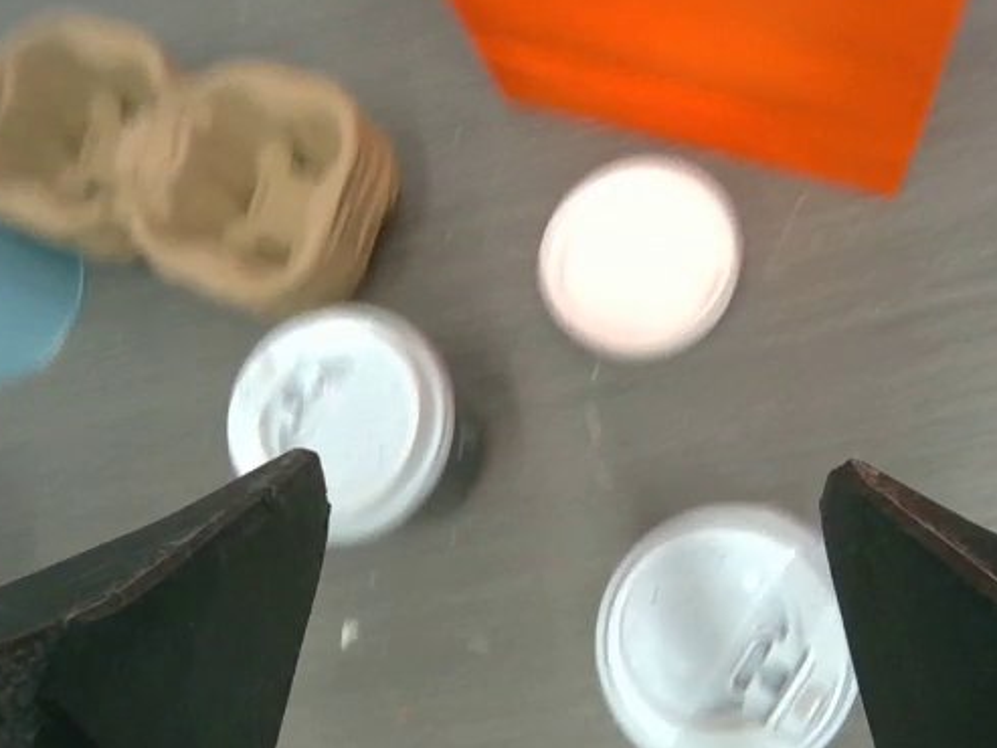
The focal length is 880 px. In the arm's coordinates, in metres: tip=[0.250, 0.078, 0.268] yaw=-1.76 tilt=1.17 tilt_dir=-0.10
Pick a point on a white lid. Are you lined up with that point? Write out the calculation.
White lid: pixel (640, 243)
Spot straight below the gripper: (678, 554)
Gap right in the picture ≈ -0.021 m
Gap up in the picture ≈ 0.147 m
Picture right, in the arm's axes = (cos(yaw), sin(yaw)) = (cos(-1.76), sin(-1.76)) = (-0.188, -0.982)
Picture up, in the arm's axes = (-sin(yaw), cos(yaw)) = (0.982, -0.188)
Move = gap right · picture right + gap up · picture up = -0.021 · (-0.188, -0.982) + 0.147 · (0.982, -0.188) = (0.148, -0.007) m
Target = tip + move = (0.250, 0.078) + (0.148, -0.007) = (0.398, 0.071) m
Distance to move = √(0.148² + (-0.007)²) = 0.148 m
Lined up (within 0.02 m)? 0.148 ≥ 0.02, so no
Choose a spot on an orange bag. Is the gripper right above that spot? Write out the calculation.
Orange bag: pixel (722, 15)
Spot straight below the gripper: (678, 554)
Gap right in the picture ≈ 0.025 m
Gap up in the picture ≈ 0.197 m
Picture right, in the arm's axes = (cos(yaw), sin(yaw)) = (cos(-1.76), sin(-1.76)) = (-0.188, -0.982)
Picture up, in the arm's axes = (-sin(yaw), cos(yaw)) = (0.982, -0.188)
Move = gap right · picture right + gap up · picture up = 0.025 · (-0.188, -0.982) + 0.197 · (0.982, -0.188) = (0.189, -0.062) m
Target = tip + move = (0.250, 0.078) + (0.189, -0.062) = (0.439, 0.016) m
Distance to move = √(0.189² + (-0.062)²) = 0.199 m
Lined up (within 0.02 m)? 0.199 ≥ 0.02, so no
